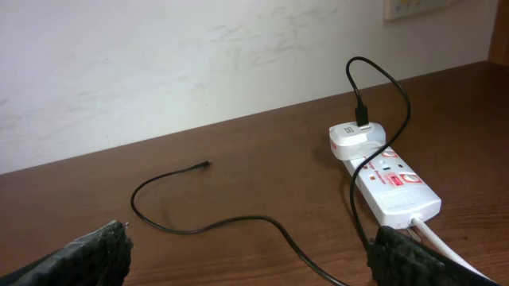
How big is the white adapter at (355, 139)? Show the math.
Real span ≈ 7.1 cm
Edges: (331, 144), (385, 135)
Span in the image = √((385 - 331)² + (144 - 135)²) = 55 px
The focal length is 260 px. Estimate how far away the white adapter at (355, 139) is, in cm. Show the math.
Distance = focal length · real span / span in the image = 260 · 7.1 / 55 = 33.6 cm
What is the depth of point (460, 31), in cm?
56.0
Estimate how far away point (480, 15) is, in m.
0.547
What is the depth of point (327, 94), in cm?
61.5
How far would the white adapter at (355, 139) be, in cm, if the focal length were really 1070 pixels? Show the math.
Distance = focal length · real span / span in the image = 1070 · 7.1 / 55 = 138.1 cm
